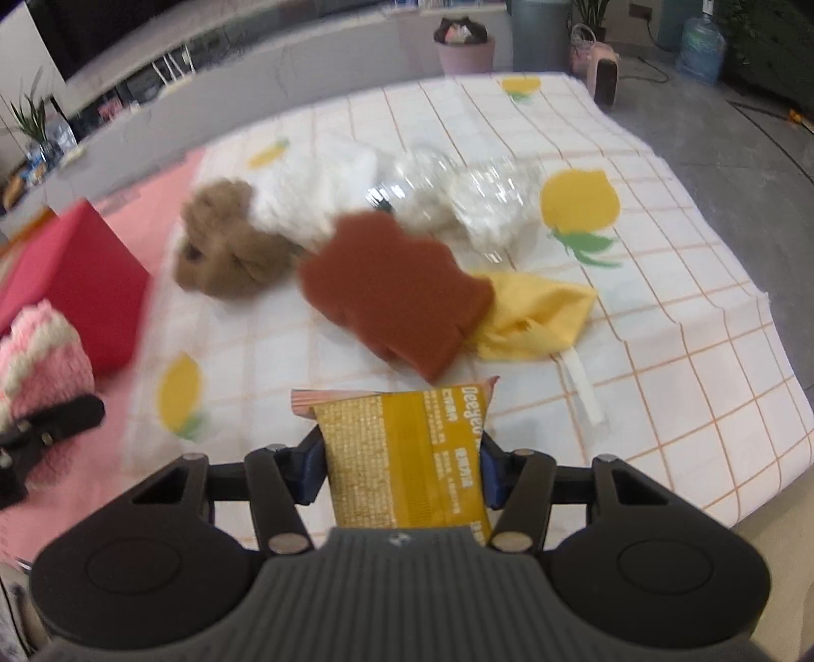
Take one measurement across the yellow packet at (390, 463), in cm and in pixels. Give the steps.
Actual size ≈ 4.6 cm
Edge pixels: (327, 463), (478, 463)
Apparent size = 478 − 327 = 151 px
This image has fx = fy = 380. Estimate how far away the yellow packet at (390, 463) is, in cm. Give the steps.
Distance from the camera = focal length × actual size / apparent size = 380 × 4.6 / 151 = 11.6 cm
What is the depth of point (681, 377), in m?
0.193
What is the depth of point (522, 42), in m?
1.084
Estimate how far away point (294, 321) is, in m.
0.260
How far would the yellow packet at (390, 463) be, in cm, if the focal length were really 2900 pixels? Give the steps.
Distance from the camera = focal length × actual size / apparent size = 2900 × 4.6 / 151 = 88.3 cm
